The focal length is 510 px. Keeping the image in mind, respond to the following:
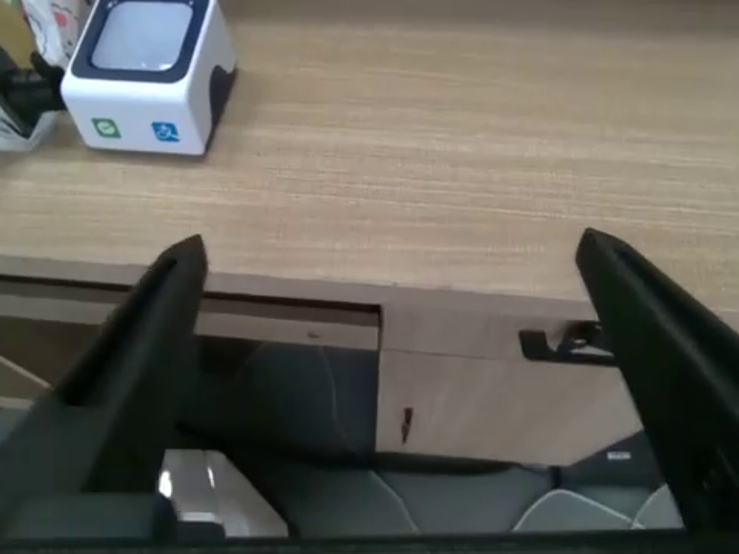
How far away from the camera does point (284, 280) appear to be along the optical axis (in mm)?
312

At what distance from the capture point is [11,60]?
0.309 metres

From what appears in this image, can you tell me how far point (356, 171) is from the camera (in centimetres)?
35.7

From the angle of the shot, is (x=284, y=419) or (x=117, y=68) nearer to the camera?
(x=117, y=68)

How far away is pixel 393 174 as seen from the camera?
0.356 m

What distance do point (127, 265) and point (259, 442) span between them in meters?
0.620

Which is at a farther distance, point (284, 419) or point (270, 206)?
point (284, 419)

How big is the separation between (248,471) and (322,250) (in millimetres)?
696

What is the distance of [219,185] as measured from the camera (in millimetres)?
342

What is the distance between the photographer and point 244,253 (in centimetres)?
31.6

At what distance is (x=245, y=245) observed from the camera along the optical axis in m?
0.320

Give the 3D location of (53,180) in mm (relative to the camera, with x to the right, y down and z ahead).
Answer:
(-213, -65, 328)

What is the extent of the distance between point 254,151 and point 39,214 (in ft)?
0.483

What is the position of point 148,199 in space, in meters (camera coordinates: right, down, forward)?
(-0.148, -0.052, 0.329)

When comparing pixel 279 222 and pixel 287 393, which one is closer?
pixel 279 222

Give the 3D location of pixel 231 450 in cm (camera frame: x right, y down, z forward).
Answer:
(-23.8, 29.9, 85.7)

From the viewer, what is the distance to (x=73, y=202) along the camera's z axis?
32.1 centimetres

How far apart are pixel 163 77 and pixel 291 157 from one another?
0.099 meters

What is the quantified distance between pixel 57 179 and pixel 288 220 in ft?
0.523

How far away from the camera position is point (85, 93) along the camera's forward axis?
29.7cm

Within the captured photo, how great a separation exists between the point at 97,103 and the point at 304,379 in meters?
0.673
